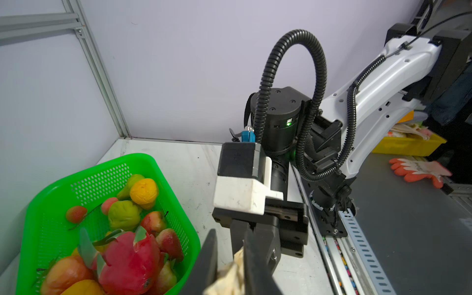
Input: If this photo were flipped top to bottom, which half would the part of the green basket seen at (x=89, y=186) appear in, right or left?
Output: left
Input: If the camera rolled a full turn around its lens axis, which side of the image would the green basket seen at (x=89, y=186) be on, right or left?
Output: left
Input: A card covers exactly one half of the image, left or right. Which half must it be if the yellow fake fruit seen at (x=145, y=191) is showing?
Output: right
